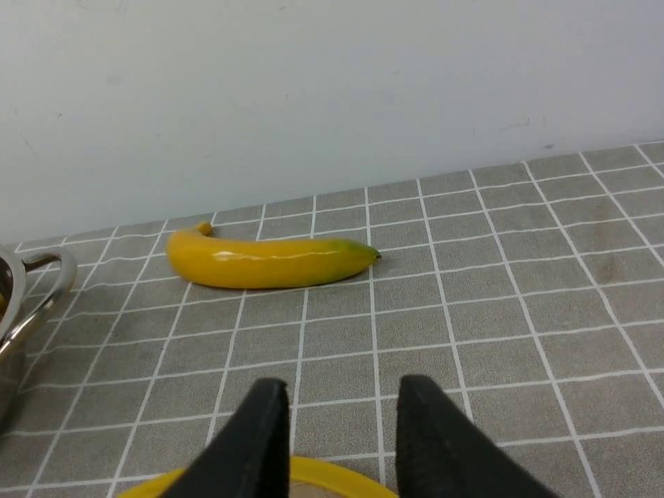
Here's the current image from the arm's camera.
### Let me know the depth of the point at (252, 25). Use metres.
I'd estimate 0.497 metres.

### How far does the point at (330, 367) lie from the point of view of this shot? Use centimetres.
38.5 centimetres from the camera.

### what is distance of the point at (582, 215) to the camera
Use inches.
Approximately 18.7 inches.

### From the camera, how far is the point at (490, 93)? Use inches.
About 20.9 inches.

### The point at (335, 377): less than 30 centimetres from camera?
no

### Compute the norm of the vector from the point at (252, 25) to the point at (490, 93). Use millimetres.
It comes to 203 millimetres.

